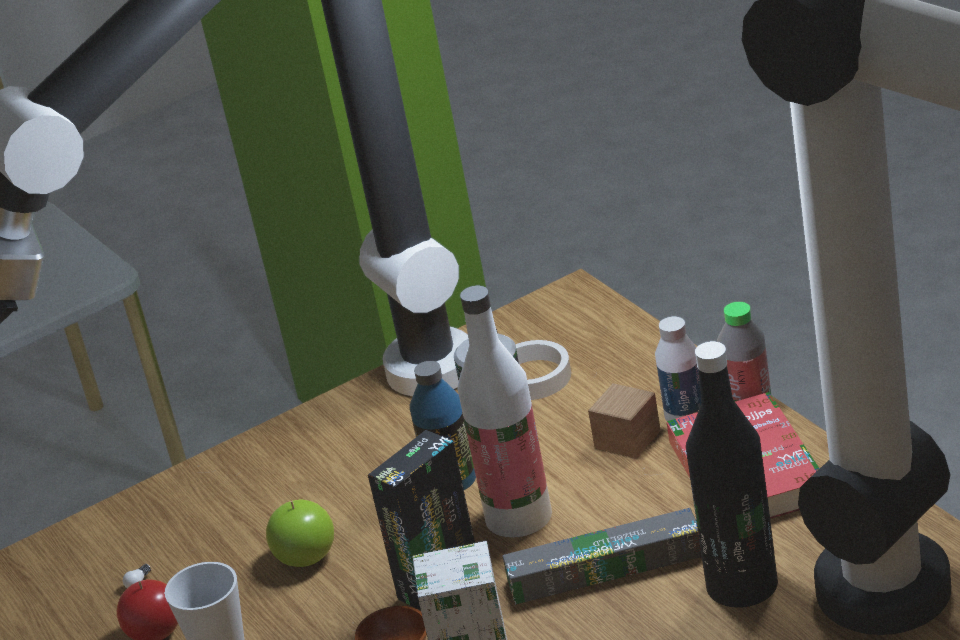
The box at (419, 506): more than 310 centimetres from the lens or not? No.
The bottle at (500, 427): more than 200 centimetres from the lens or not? Yes.
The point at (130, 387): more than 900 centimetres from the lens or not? No.
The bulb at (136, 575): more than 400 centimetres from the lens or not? No.
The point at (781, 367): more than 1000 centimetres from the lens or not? No.
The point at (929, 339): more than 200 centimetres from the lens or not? Yes.
